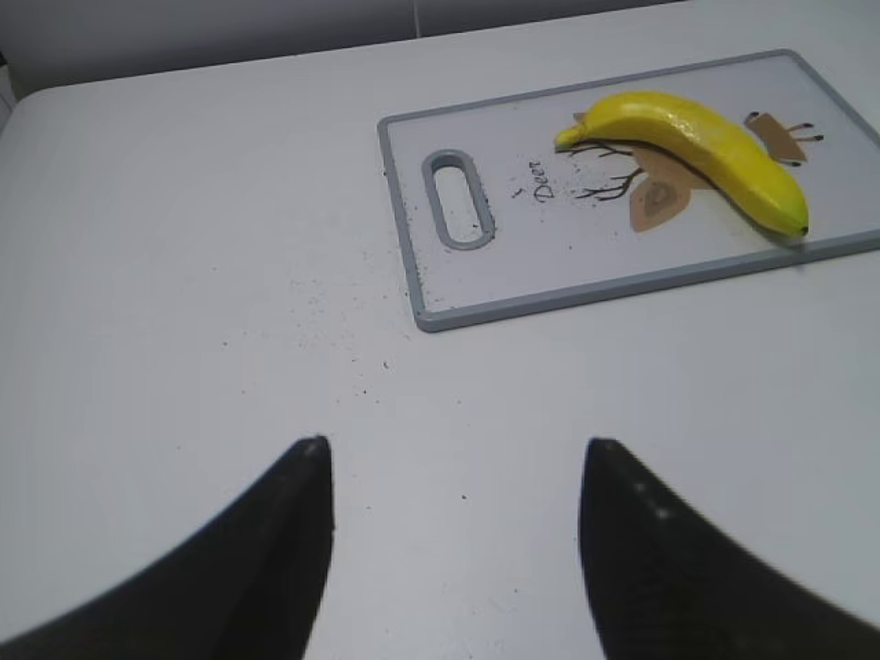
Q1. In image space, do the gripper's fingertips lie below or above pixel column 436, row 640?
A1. Above

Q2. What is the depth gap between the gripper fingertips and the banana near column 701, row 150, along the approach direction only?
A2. 38.6 centimetres

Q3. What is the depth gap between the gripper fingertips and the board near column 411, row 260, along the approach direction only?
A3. 34.5 centimetres

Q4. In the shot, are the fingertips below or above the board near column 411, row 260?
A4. Below

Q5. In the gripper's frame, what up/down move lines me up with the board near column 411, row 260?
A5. 5.9 centimetres down

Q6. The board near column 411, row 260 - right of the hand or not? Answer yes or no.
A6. No

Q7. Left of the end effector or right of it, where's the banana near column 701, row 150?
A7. Right

